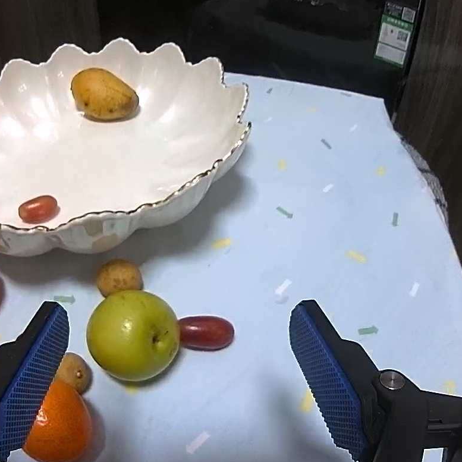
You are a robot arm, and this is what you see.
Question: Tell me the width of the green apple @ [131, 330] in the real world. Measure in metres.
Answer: Just about 0.046 m.

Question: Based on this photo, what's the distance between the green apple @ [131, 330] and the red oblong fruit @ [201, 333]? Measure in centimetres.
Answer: I'd say 4.5 cm.

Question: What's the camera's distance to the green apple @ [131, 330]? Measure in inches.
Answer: It's about 6.4 in away.

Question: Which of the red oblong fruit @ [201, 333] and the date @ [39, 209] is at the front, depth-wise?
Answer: That would be the red oblong fruit.

